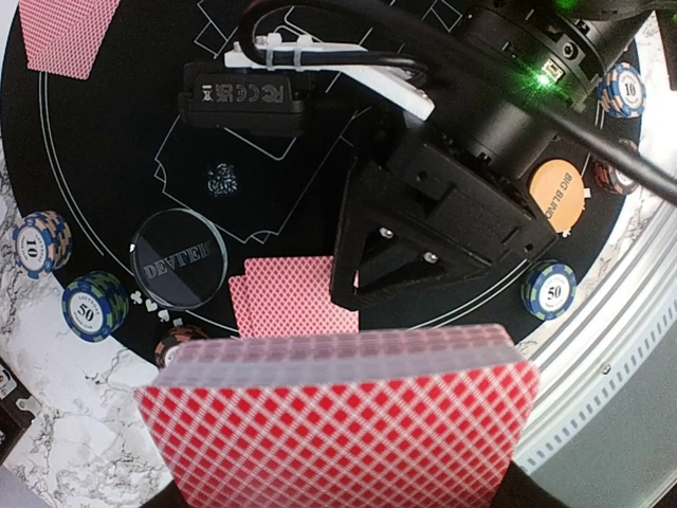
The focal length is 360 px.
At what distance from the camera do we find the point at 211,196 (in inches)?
7.53

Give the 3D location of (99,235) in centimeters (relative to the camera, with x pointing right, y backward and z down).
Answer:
(-15.5, -18.9, -1.6)

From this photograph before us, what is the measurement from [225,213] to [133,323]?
99 mm

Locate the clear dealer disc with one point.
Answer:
[178, 259]

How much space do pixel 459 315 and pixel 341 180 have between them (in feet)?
0.373

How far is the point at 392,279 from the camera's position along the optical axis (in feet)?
0.511

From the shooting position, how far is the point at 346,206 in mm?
126

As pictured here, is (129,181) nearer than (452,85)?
No

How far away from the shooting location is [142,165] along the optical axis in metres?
0.183

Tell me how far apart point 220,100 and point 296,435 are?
11.3 cm

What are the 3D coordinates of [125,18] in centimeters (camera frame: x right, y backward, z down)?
(-13.7, -15.8, -15.1)

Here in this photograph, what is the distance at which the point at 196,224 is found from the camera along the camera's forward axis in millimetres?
187

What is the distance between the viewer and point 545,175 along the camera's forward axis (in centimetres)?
20.1

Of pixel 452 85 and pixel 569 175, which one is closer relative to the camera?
pixel 452 85

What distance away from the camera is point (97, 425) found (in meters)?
0.225

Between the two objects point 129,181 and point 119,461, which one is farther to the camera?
point 119,461

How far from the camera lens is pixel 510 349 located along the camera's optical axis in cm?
5.2

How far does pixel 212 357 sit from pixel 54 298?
9.34 inches
